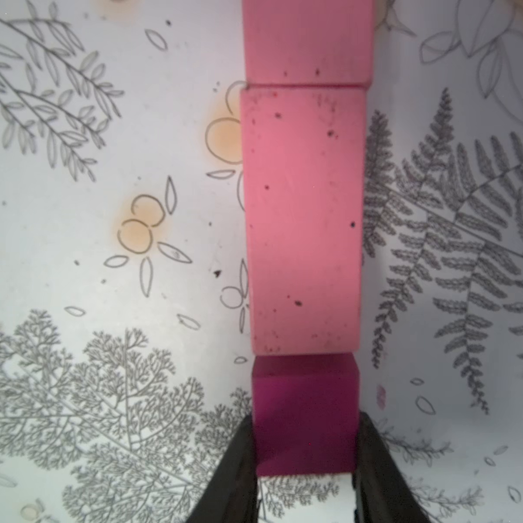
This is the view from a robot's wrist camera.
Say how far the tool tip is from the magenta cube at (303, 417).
1.9 centimetres
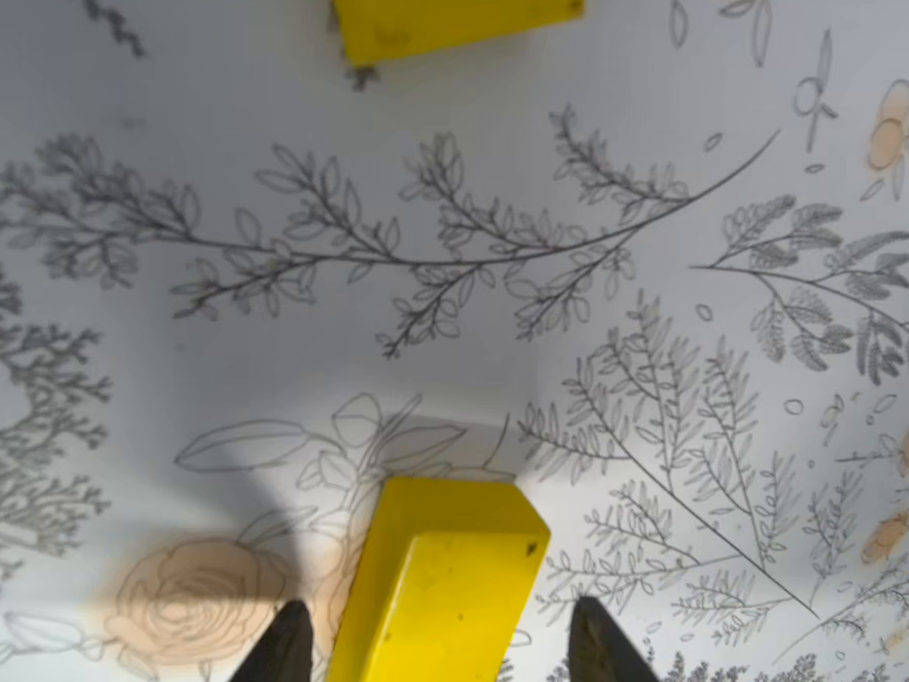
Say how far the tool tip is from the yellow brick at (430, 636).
0.3 centimetres
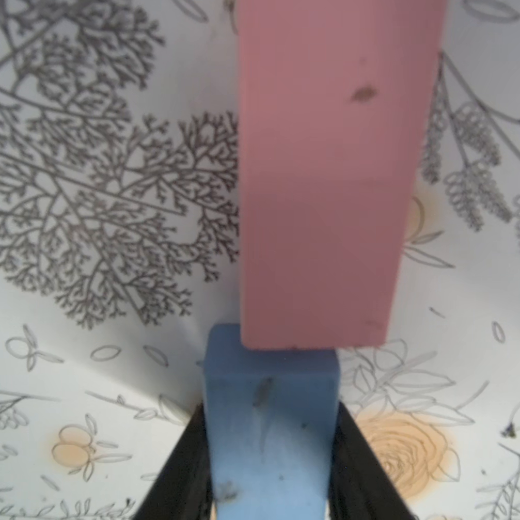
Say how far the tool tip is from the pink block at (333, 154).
7.3 centimetres
